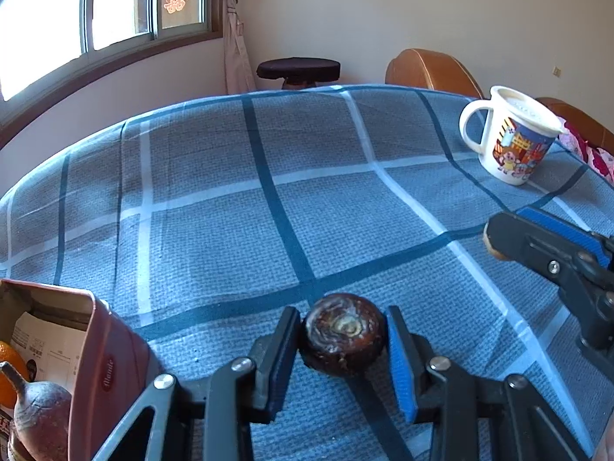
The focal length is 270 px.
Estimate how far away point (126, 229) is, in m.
0.157
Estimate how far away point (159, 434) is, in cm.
4.3
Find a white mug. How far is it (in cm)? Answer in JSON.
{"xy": [521, 129], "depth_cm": 21.2}
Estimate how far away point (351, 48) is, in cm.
174.6
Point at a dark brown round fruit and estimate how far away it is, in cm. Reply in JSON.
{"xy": [344, 332], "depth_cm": 10.5}
